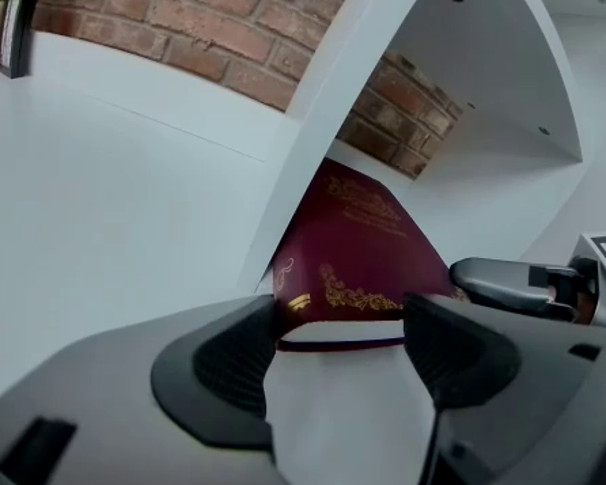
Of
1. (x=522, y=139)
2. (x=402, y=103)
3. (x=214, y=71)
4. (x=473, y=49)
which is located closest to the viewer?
(x=473, y=49)

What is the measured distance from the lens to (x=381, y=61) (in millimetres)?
257

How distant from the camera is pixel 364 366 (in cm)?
14.9

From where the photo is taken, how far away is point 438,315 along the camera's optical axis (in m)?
0.066

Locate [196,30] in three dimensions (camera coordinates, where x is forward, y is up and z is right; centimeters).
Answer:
(21.4, 32.7, -19.9)

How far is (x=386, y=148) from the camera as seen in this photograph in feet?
1.257

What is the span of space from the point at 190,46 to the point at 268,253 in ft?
1.249

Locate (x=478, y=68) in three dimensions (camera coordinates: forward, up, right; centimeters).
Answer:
(10.3, 16.0, 16.4)

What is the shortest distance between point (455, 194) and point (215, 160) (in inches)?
14.48

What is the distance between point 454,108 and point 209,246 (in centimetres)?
52.2

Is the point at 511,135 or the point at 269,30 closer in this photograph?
the point at 511,135

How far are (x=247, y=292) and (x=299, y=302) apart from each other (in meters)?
0.068

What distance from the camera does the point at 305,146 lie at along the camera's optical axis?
80 millimetres

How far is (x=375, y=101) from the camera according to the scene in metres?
0.311

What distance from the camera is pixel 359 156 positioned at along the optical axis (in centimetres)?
31.4

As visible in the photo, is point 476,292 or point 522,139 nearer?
point 476,292

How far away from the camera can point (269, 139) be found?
28.3 centimetres

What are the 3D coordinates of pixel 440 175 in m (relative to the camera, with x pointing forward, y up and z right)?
(0.286, 0.107, 0.235)

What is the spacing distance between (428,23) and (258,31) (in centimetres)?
27.4

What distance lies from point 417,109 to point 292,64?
26.8 centimetres

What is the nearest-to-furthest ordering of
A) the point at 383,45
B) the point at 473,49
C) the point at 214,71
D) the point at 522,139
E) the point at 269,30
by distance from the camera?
the point at 383,45 < the point at 473,49 < the point at 522,139 < the point at 269,30 < the point at 214,71

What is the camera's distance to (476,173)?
223 mm

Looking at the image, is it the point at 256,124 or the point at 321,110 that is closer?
the point at 321,110
